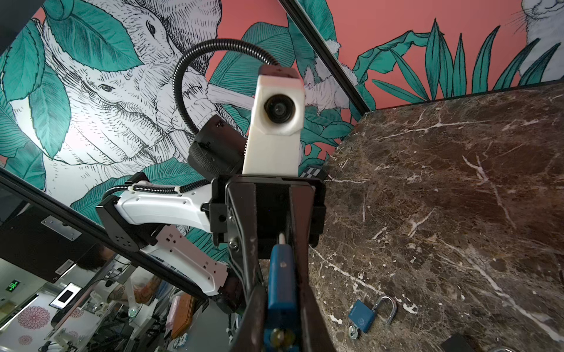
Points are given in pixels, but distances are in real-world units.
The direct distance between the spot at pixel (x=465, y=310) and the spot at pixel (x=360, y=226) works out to 230 mm.
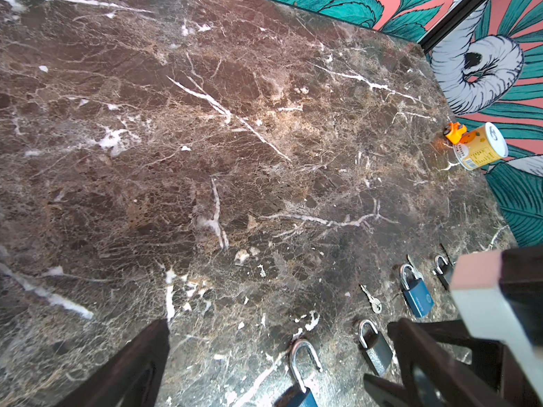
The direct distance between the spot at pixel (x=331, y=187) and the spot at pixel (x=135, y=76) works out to 262 mm.
